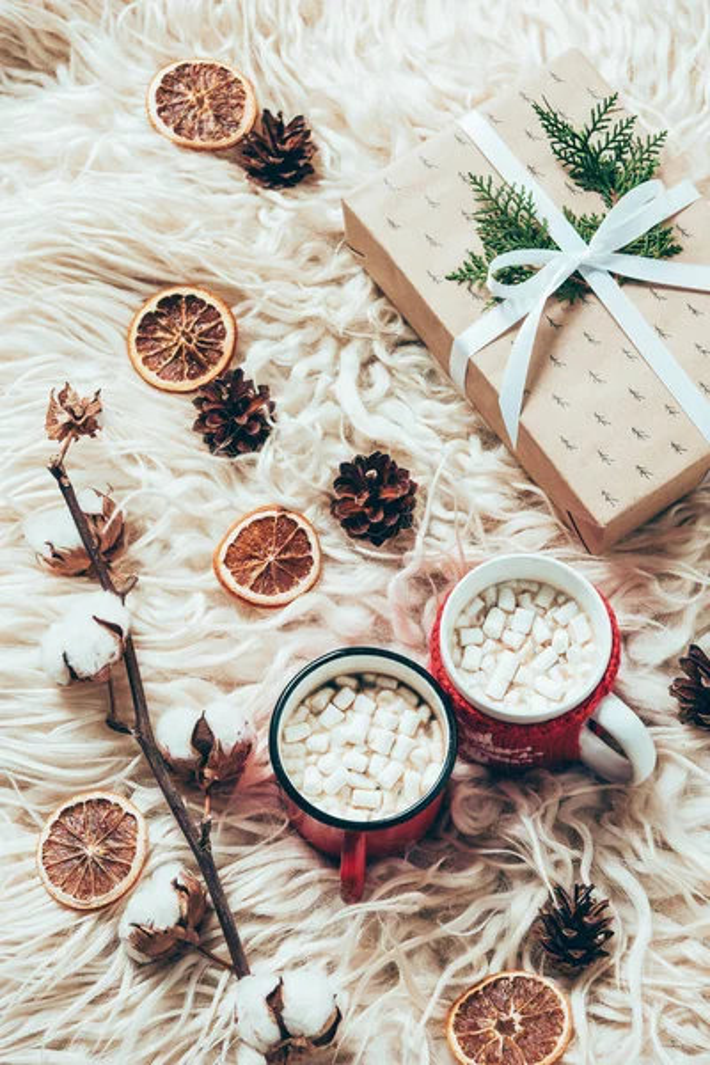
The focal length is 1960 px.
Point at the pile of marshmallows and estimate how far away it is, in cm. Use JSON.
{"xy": [362, 748], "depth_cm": 91.0}
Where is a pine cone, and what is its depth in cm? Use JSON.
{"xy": [373, 497], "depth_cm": 98.4}
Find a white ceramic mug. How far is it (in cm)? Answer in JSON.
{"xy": [535, 723], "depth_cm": 89.7}
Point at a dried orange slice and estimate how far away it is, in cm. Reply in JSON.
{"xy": [93, 851], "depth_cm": 93.4}
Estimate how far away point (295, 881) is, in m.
0.94
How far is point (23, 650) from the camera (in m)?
0.98
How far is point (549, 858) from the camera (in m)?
0.94
